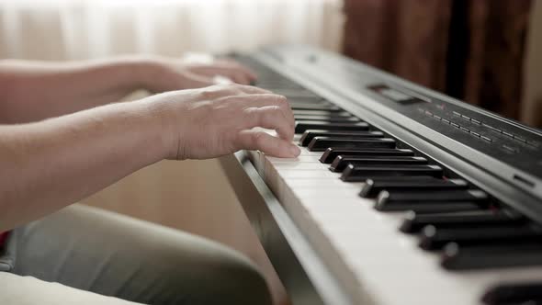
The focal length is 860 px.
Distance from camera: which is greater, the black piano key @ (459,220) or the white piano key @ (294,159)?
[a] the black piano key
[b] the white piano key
b
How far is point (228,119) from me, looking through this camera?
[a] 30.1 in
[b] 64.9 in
a
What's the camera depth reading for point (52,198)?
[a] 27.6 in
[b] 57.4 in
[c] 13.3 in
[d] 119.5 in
a
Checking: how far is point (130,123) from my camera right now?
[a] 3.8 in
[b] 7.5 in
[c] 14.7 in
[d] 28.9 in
d
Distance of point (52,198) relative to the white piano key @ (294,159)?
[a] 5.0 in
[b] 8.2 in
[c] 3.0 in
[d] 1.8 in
b
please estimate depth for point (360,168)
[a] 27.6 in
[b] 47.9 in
a
